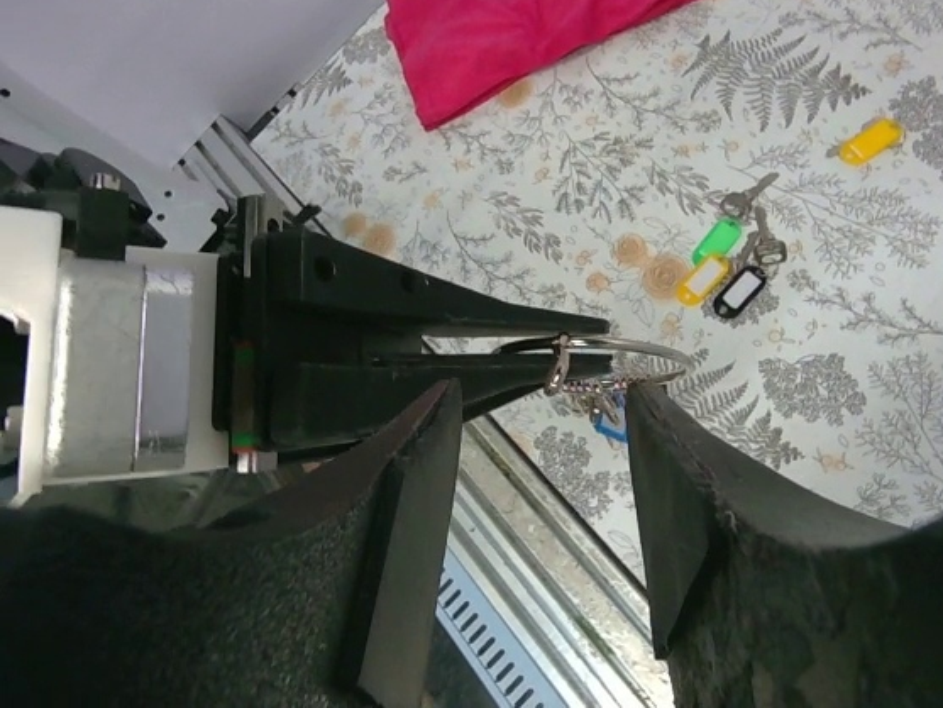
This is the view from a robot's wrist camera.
Operator: Is the green-tagged key at column 723, row 234 to the right of the gripper? (Y/N)
Robot: Y
Operator: Determine whether the yellow-tagged key at column 705, row 276 must move left or right to become horizontally centred in the image.
Robot: left
Operator: If the gripper travels 14 cm the way it's pointing, do its fingertips stop short of the point level with the green-tagged key at column 723, row 234? (Y/N)
Robot: Y
